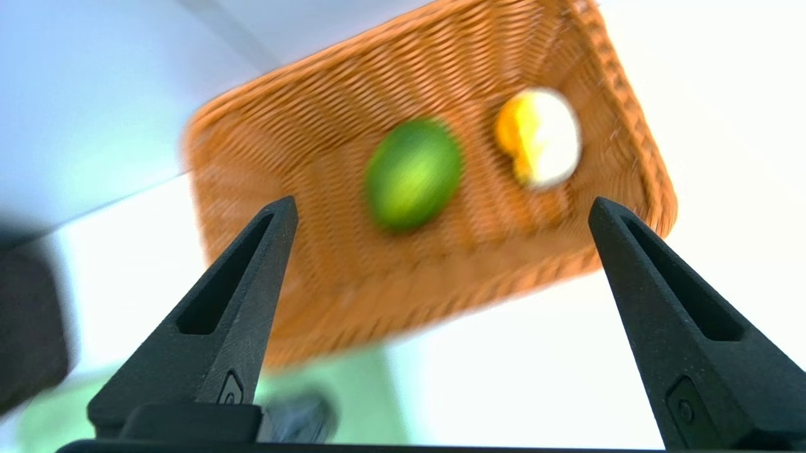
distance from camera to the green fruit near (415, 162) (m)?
approximately 0.272 meters
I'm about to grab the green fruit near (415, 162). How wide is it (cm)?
approximately 6.2 centimeters
